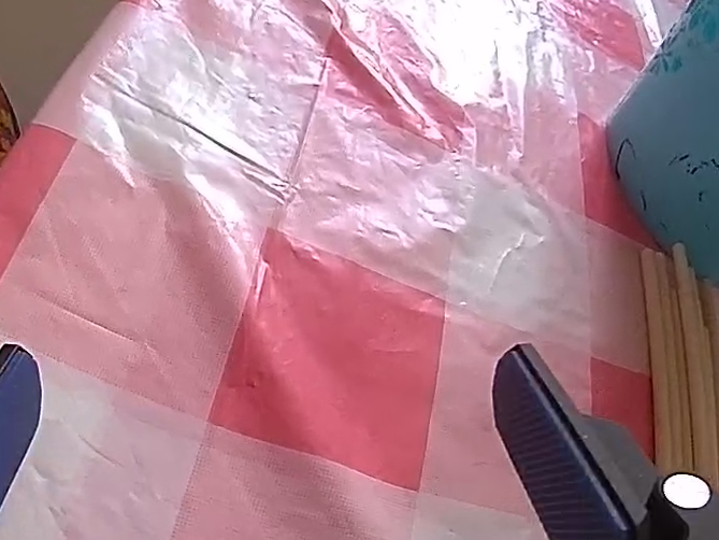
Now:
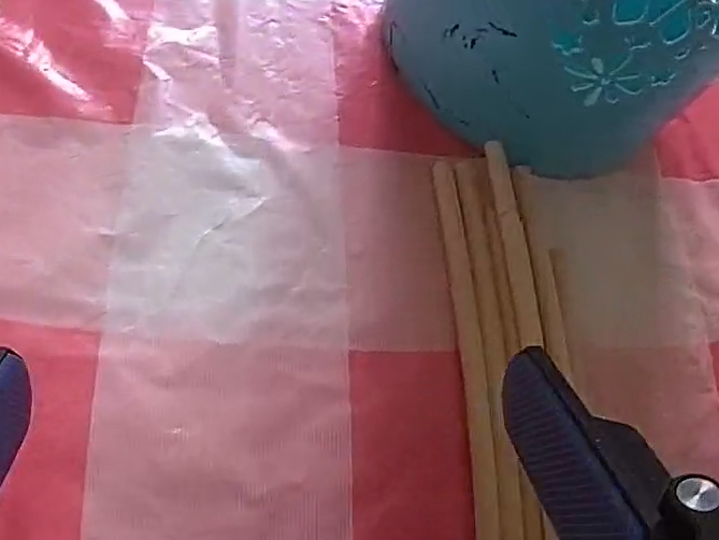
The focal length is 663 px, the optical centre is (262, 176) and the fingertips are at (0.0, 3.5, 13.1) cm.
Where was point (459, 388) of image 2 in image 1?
[650, 403]
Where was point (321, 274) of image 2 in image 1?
[576, 301]
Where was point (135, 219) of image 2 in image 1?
[466, 226]
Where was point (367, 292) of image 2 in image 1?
[600, 322]
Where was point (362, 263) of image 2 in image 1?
[598, 301]
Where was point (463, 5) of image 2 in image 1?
[696, 143]
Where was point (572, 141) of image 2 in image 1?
out of view
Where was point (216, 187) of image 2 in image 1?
[515, 220]
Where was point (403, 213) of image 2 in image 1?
[621, 276]
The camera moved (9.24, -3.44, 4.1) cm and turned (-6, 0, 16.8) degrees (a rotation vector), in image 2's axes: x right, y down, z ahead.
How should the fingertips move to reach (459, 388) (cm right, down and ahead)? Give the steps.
In image 1: (650, 403)
Lens distortion: too large to triangulate
Estimated depth ≈ 14.3 cm
Right of the camera ≈ 4.5 cm
Down from the camera ≈ 4.9 cm
Offset = (right, down, depth) − fingertips = (4.5, 4.9, 14.3) − (0.0, 3.5, 13.1) = (4.5, 1.4, 1.2) cm
Would closing now pinch that exact spot? maybe
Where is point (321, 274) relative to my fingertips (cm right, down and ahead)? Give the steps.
In image 1: (576, 301)
Lens distortion: too large to triangulate
Estimated depth ≈ 15.5 cm
Right of the camera = (x − centre x) × depth ÷ focal length = (321 − 262) × 15.5 ÷ 663 = 1.4 cm
Down from the camera = (y − centre y) × depth ÷ focal length = (274 − 176) × 15.5 ÷ 663 = 2.3 cm
Offset = (right, down, depth) − fingertips = (1.4, 2.3, 15.5) − (0.0, 3.5, 13.1) = (1.4, -1.2, 2.4) cm
Would closing now pinch that exact spot? no
